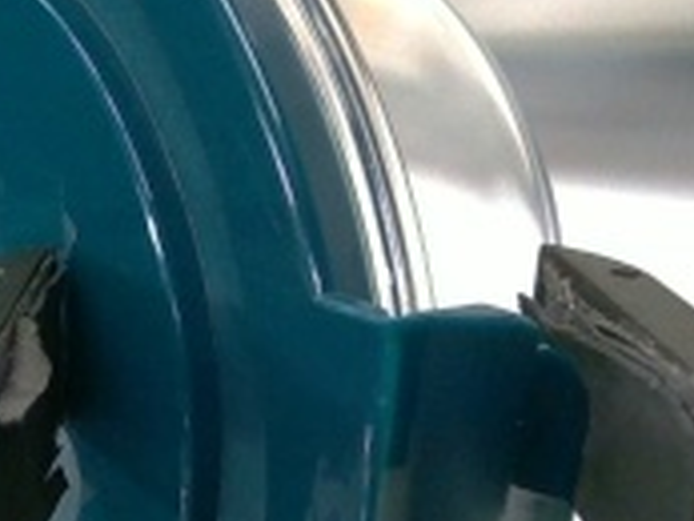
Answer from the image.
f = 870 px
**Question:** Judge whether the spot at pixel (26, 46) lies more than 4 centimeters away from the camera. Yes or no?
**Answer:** Yes

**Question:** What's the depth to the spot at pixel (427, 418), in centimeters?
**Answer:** 6.9 centimeters

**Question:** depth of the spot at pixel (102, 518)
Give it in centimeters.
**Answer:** 10.1 centimeters

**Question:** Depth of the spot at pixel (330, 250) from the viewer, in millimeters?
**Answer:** 72 millimeters

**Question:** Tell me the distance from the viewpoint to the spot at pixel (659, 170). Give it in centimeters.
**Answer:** 26.0 centimeters

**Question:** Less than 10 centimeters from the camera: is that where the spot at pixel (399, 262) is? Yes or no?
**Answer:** Yes

